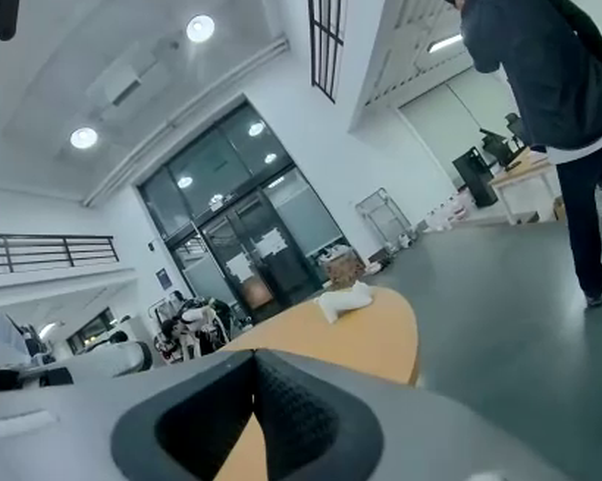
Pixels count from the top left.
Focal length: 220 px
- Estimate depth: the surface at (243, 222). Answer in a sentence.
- Seen from the camera, the surface at (243, 222) lies at a depth of 13.2 ft.
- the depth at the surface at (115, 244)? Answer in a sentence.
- The distance between the lens and the surface at (115, 244) is 12.5 ft.
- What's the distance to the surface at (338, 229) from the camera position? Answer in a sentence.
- The camera sees the surface at (338, 229) at a depth of 12.8 ft.
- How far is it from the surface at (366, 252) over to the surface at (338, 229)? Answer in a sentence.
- The Euclidean distance from the surface at (366, 252) to the surface at (338, 229) measures 2.1 ft.
